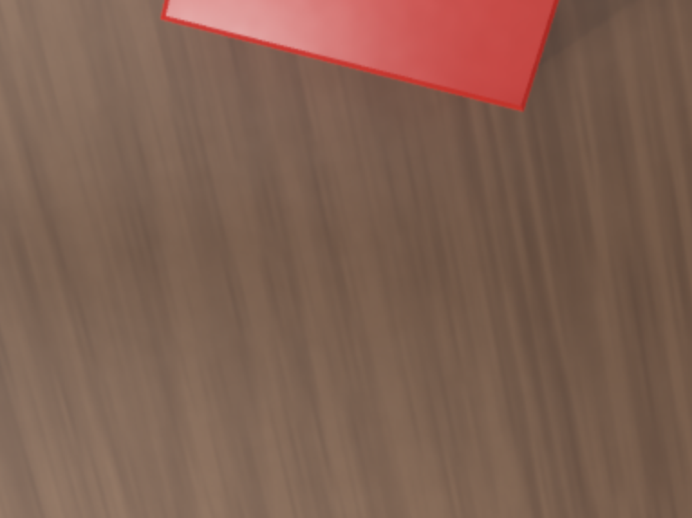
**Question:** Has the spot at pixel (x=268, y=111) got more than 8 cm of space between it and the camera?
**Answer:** yep

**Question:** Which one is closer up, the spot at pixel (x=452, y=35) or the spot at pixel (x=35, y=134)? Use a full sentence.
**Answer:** Between the spot at pixel (x=35, y=134) and the spot at pixel (x=452, y=35), the nearer to the camera turns out to be the spot at pixel (x=452, y=35).

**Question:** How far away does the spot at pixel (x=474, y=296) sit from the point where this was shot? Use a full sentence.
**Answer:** The spot at pixel (x=474, y=296) lies at roughly 18.0 cm from the camera.

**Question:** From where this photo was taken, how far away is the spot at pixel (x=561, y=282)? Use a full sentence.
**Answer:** The distance between the lens and the spot at pixel (x=561, y=282) is 18.0 cm.

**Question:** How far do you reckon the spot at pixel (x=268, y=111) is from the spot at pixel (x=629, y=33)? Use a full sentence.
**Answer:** Measured point to point, the spot at pixel (x=268, y=111) and the spot at pixel (x=629, y=33) are 4.8 cm apart.

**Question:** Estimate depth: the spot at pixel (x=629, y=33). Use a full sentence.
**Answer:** The depth at the spot at pixel (x=629, y=33) is 17.2 cm.

